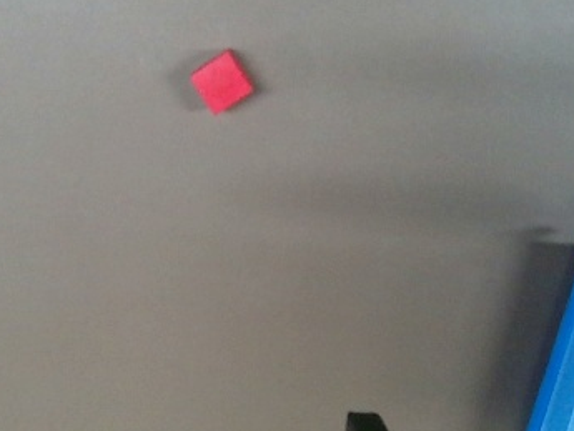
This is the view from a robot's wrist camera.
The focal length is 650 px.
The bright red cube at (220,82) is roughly 35 mm across.
